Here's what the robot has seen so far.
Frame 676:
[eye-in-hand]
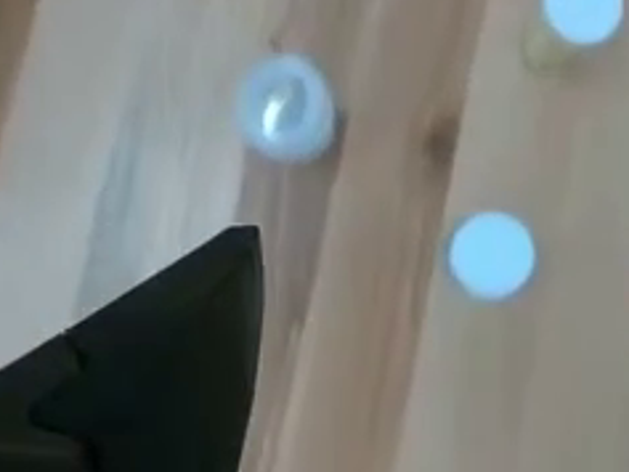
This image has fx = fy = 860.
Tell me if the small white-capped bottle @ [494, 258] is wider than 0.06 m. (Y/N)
N
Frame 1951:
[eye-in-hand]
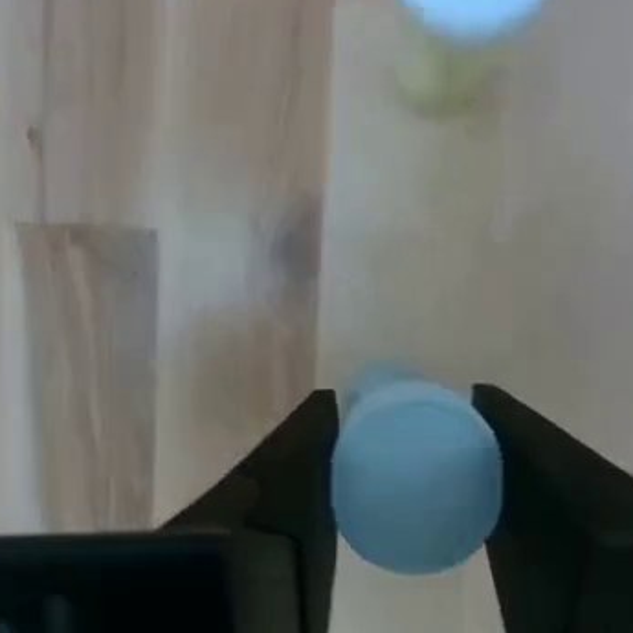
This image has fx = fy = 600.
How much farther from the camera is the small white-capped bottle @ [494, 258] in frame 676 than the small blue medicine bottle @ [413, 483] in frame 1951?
0.187 m
